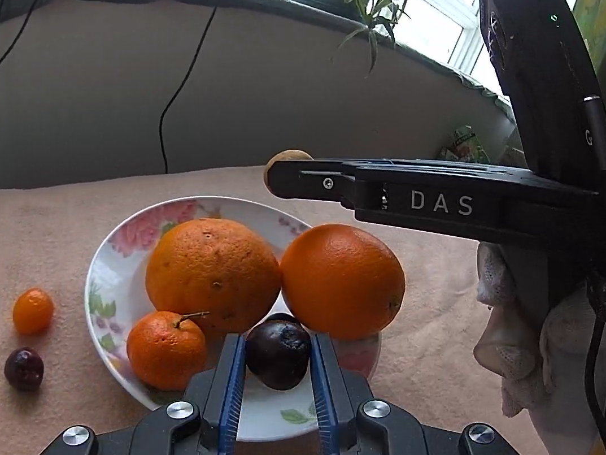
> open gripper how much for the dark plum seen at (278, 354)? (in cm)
2.4 cm.
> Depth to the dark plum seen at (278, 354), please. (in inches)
4.3 in.
